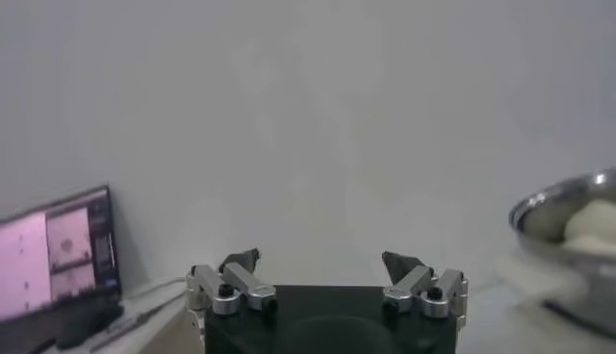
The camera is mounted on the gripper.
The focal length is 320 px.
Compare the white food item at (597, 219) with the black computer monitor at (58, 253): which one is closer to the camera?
The white food item.
